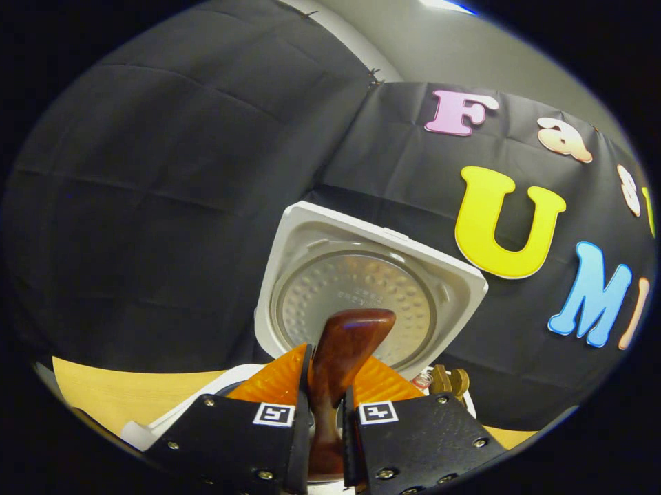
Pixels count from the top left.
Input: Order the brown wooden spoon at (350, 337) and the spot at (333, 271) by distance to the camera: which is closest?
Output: the brown wooden spoon at (350, 337)
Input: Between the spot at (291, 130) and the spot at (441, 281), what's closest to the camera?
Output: the spot at (441, 281)
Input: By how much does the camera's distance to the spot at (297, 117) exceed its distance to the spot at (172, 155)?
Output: 17.3 cm
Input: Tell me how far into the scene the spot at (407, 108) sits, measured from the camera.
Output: 71.2 cm
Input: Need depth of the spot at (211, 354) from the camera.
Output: 73.2 cm
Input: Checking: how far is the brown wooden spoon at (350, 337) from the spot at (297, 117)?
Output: 98.5 cm
